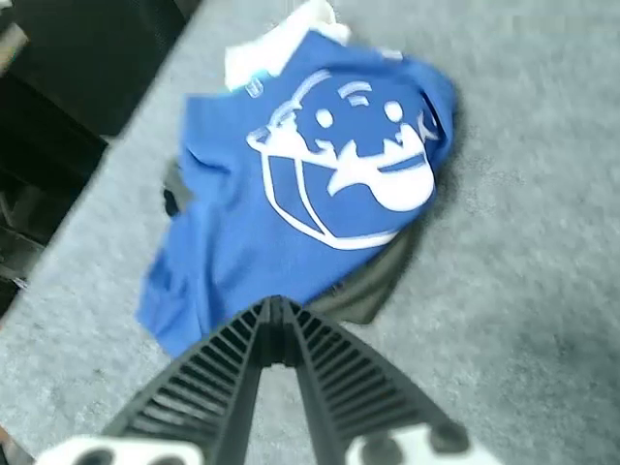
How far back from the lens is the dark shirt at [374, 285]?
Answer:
~10.1 inches
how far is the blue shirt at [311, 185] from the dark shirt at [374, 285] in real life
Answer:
~2.7 inches
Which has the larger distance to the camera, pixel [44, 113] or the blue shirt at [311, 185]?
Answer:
Pixel [44, 113]
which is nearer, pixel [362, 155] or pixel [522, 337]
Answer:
Pixel [522, 337]
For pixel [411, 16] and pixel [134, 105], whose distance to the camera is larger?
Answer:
Pixel [134, 105]
